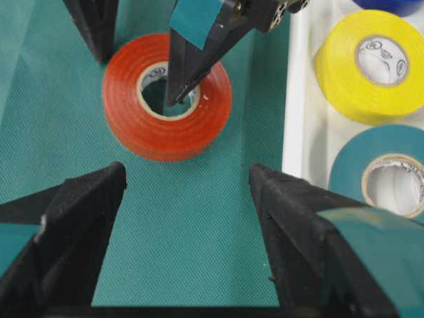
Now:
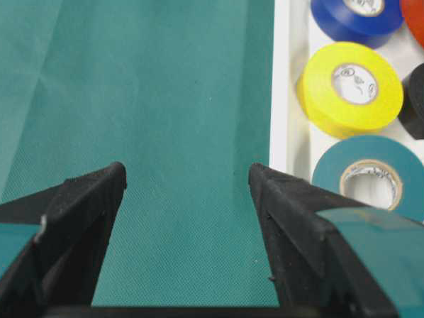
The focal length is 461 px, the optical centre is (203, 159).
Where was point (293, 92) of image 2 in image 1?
[311, 69]
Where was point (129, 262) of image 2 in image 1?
[123, 267]
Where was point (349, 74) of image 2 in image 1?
[376, 47]
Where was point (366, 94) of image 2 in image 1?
[395, 72]
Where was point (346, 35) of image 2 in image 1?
[374, 2]
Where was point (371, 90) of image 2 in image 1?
[400, 67]
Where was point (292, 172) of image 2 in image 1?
[307, 163]
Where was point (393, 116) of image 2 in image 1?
[423, 100]
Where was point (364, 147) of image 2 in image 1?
[391, 138]
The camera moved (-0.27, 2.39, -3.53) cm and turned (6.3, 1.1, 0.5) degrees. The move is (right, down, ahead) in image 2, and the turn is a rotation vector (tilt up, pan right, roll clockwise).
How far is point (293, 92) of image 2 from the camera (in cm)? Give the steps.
Match in image 1: (311, 69)
Lens distortion: small
Corrected for the turn = (311, 69) rotated by (-6.3, -1.1, -0.5) degrees = (300, 120)
Shift in y = 120 − 92 = 28 px
Pixels from centre = 120 − 159 = -39 px
Depth = (focal length × move down − pixels from centre × move ahead) ÷ shift = (461 × 2.39 − (-39) × (-3.53)) ÷ 28 = (1101.79 − 137.67) ÷ 28 = 964.12 ÷ 28 = 34.4 cm
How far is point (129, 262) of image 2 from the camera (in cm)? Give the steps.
Match in image 1: (123, 267)
Lens distortion: small
Corrected for the turn = (123, 267) rotated by (-6.3, -1.1, -0.5) degrees = (112, 323)
Shift in y = 323 − 262 = 61 px
Pixels from centre = 323 − 159 = 164 px
Depth = (focal length × move down − pixels from centre × move ahead) ÷ shift = (461 × 2.39 − 164 × (-3.53)) ÷ 61 = (1101.79 − (-578.92)) ÷ 61 = 1680.71 ÷ 61 = 27.6 cm
